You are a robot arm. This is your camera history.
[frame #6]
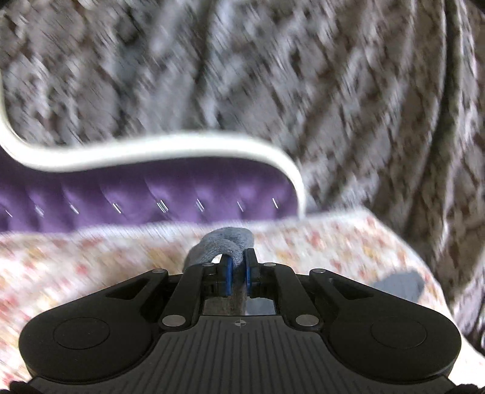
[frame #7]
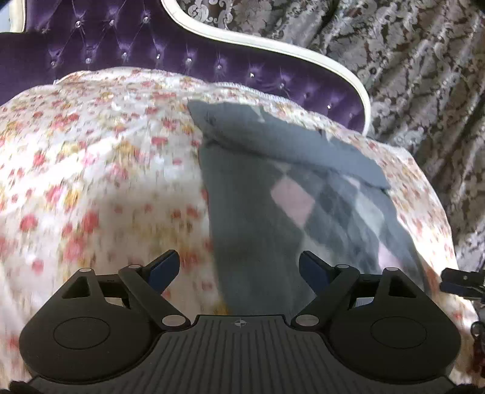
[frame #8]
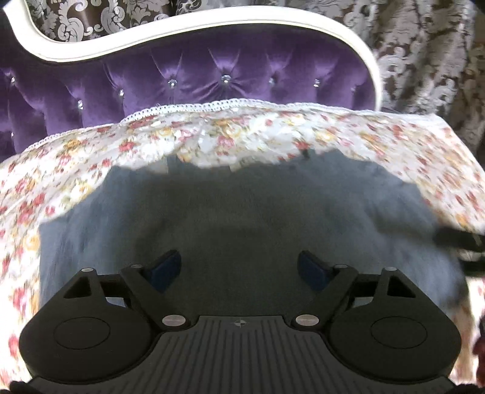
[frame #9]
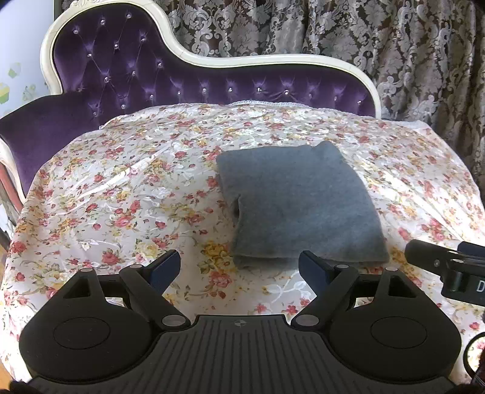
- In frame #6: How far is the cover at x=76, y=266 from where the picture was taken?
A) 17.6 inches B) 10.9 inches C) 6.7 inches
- B) 10.9 inches
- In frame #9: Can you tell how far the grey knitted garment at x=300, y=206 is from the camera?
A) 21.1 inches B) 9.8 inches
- B) 9.8 inches
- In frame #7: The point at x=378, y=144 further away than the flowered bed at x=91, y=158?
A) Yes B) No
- A) Yes
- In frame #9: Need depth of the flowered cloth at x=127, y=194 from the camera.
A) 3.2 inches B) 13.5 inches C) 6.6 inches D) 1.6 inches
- B) 13.5 inches
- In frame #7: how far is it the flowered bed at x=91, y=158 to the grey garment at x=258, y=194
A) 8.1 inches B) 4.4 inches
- A) 8.1 inches
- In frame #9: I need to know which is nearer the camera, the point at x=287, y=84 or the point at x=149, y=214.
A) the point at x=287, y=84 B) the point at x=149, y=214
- B) the point at x=149, y=214
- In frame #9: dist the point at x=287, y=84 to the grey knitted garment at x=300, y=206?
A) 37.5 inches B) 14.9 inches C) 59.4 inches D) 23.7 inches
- D) 23.7 inches
